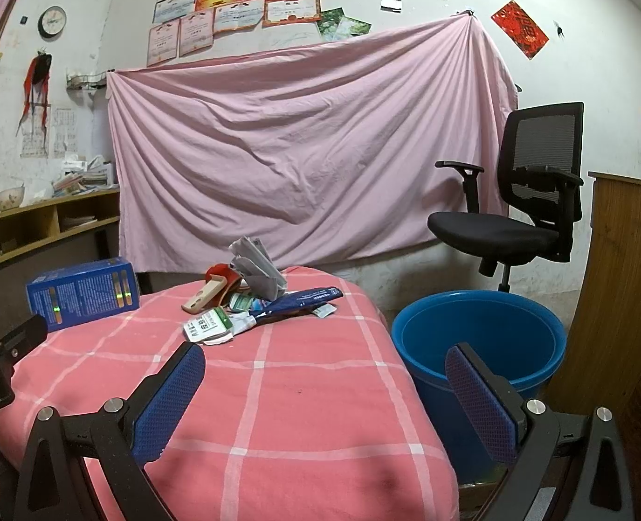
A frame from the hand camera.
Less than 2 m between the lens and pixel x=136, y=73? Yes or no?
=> Yes.
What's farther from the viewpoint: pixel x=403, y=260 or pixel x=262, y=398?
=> It's pixel x=403, y=260.
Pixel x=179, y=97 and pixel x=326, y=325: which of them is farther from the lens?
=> Pixel x=179, y=97 is the more distant one.
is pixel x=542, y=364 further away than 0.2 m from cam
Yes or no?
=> Yes.
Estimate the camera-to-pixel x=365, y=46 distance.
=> Approximately 0.996 m.
